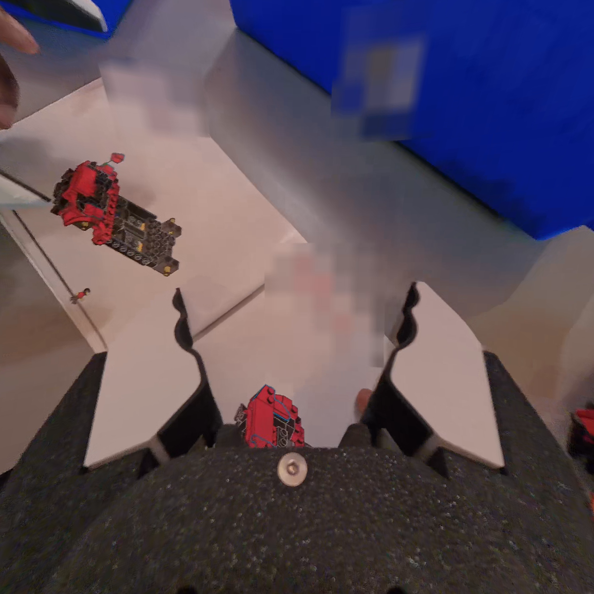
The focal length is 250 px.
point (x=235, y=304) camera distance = 14.1 centimeters
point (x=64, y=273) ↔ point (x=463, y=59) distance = 22.6 centimeters
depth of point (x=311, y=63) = 16.7 centimeters
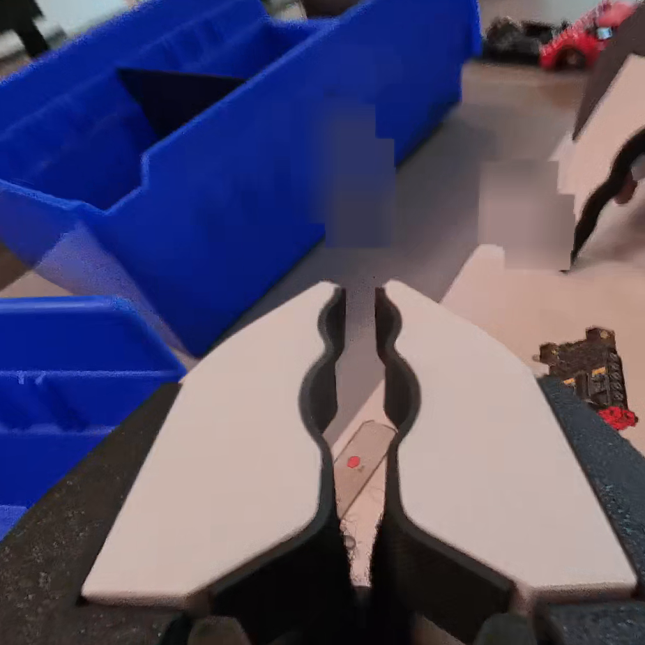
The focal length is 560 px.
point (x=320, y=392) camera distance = 9.9 centimeters
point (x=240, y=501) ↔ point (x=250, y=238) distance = 21.8 centimeters
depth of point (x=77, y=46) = 38.8 centimeters
